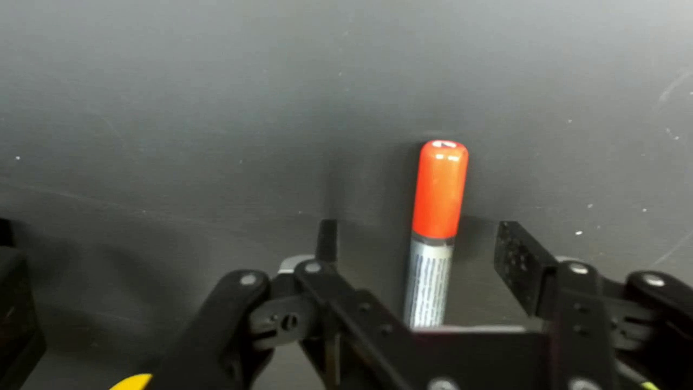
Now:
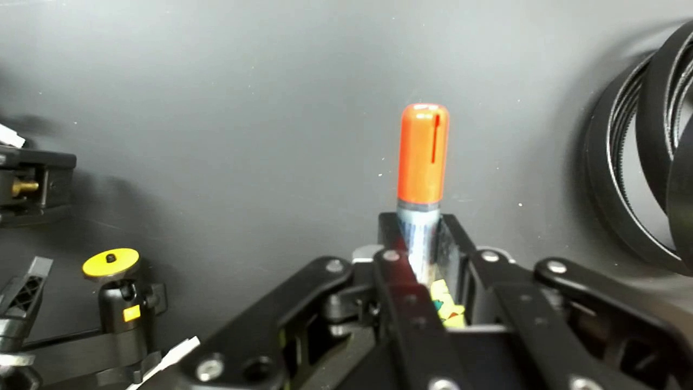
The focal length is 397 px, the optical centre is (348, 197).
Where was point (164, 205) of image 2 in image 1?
[199, 285]
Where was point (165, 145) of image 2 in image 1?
[185, 191]
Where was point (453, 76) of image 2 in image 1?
out of view
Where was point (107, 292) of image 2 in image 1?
out of view
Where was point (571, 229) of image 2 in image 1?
out of view
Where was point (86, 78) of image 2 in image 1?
[8, 68]
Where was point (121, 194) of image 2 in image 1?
[125, 271]
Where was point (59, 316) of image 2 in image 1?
out of view
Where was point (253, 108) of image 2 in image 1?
[344, 114]
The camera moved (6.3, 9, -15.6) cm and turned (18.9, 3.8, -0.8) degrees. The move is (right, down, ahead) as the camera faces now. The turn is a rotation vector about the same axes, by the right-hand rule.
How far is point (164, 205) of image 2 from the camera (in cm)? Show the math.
In image 1: (199, 285)
Lens distortion: small
With the camera's turn undone = (199, 285) rotated by (-18.9, -3.8, 0.8) degrees = (141, 442)
Parallax in y = 442 - 205 = 237 px
Pixels from centre = 442 - 197 = 245 px
Depth = (focal length * move down - pixels from centre * move ahead) / parallax = (397 * 9 - 245 * (-15.6)) / 237 = (3573 - (-3822)) / 237 = 7395 / 237 = 31.2 cm
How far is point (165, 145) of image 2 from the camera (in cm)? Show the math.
In image 1: (185, 191)
Lens distortion: small
With the camera's turn undone = (185, 191) rotated by (-18.9, -3.8, 0.8) degrees = (143, 326)
Parallax in y = 326 - 145 = 181 px
Pixels from centre = 326 - 197 = 129 px
Depth = (focal length * move down - pixels from centre * move ahead) / parallax = (397 * 9 - 129 * (-15.6)) / 181 = (3573 - (-2012.4)) / 181 = 5585.4 / 181 = 30.9 cm
